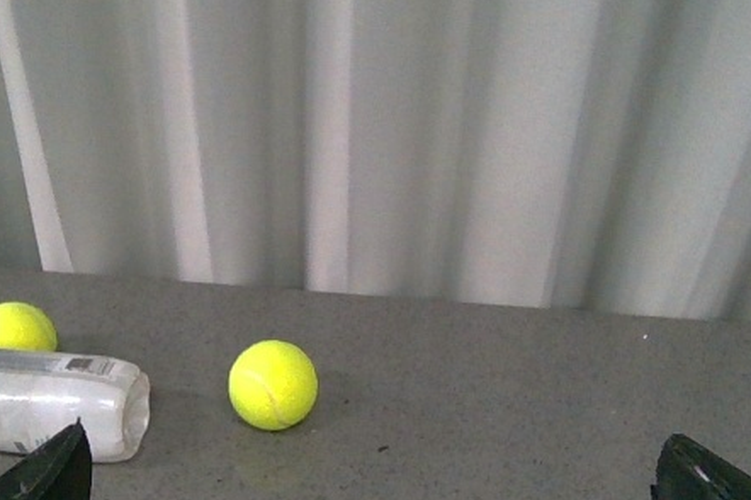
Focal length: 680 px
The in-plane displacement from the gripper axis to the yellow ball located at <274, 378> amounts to 3.3 cm left and 23.5 cm down.
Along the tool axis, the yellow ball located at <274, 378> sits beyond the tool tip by 33.0 cm.
